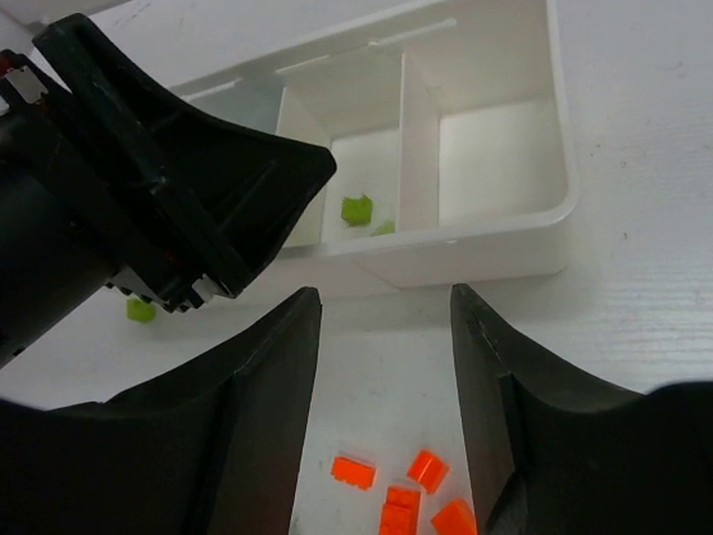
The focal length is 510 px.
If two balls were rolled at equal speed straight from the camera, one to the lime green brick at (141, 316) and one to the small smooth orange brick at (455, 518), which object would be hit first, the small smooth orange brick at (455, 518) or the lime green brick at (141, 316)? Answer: the small smooth orange brick
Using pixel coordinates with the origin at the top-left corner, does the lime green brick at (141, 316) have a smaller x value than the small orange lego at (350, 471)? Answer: yes
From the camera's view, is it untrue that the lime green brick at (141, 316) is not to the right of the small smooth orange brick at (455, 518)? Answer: no
